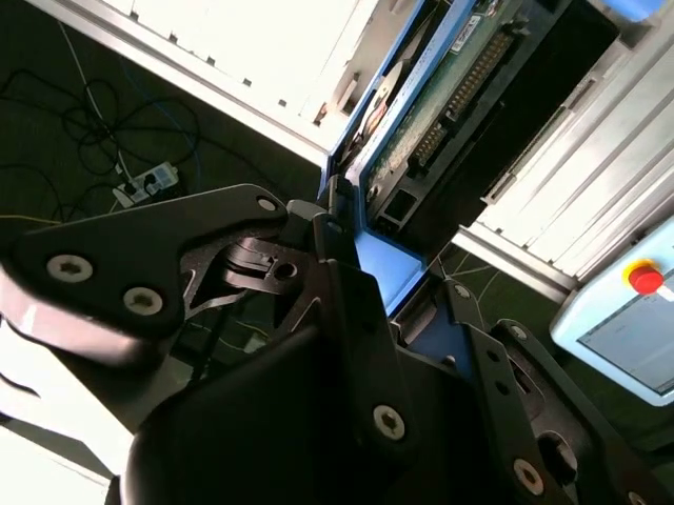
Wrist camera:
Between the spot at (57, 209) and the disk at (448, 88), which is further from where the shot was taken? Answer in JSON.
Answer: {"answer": "spot at (57, 209)"}
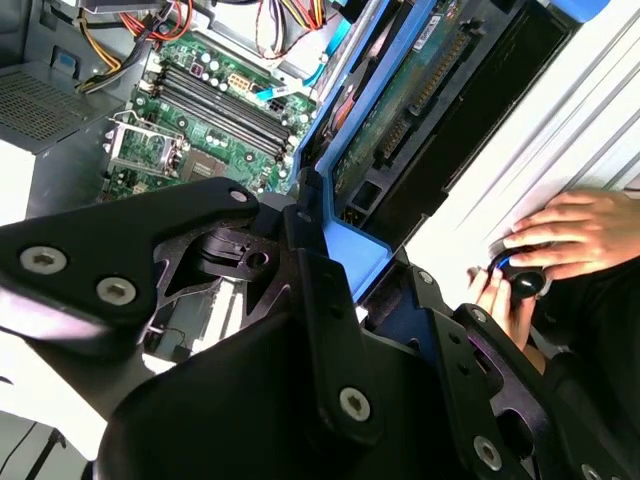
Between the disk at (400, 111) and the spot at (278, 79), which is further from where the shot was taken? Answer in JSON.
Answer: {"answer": "spot at (278, 79)"}
